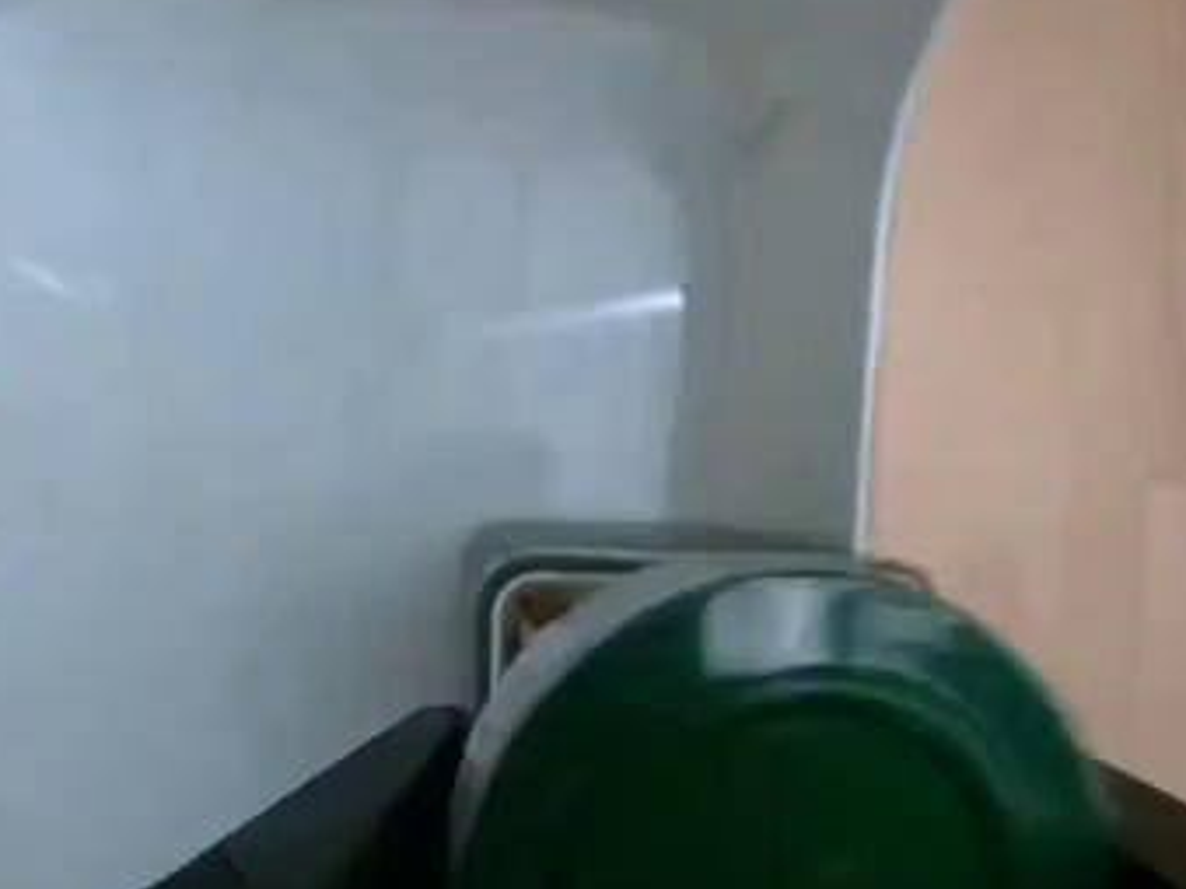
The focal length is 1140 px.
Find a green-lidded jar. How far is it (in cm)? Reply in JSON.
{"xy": [778, 866], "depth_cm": 7.5}
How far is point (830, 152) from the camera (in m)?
0.177
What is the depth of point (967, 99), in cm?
17.9
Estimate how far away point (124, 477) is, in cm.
16.7
